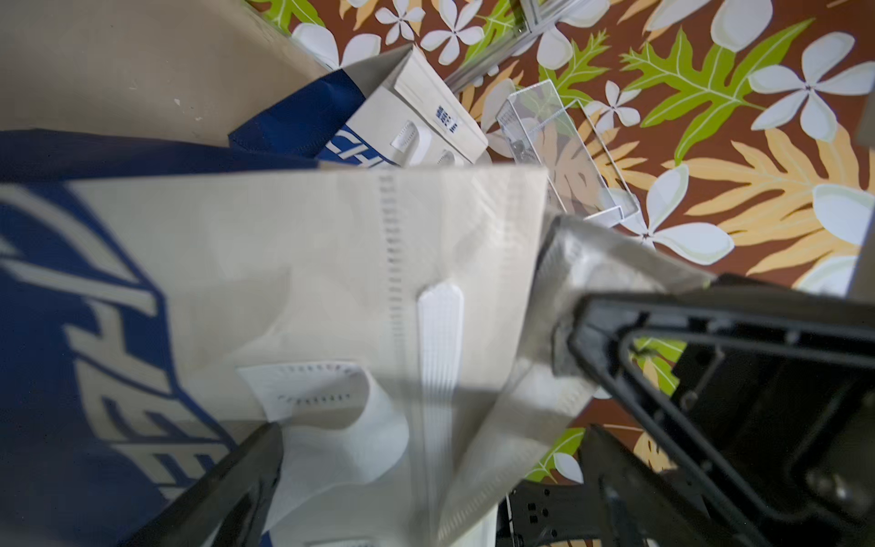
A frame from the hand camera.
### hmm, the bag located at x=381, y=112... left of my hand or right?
Left.

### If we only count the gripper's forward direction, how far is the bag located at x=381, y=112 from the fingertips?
0.245 m.

